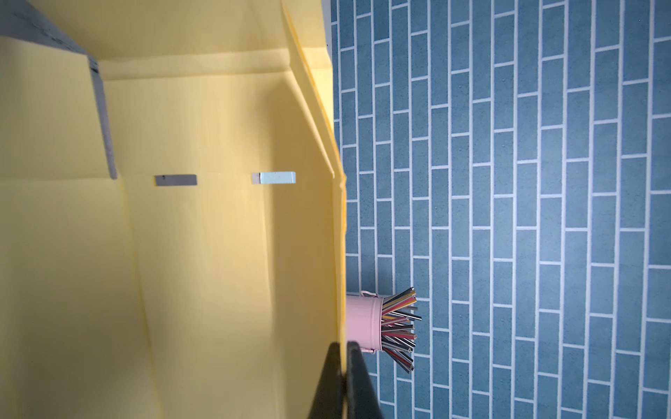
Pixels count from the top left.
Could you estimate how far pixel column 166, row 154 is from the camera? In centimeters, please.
10.9
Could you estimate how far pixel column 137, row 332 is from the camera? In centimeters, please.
11.6
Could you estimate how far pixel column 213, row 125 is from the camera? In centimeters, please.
10.8
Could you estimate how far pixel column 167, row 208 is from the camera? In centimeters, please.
11.2
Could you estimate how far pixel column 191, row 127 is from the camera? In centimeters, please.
10.8
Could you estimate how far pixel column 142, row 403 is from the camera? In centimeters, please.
11.8
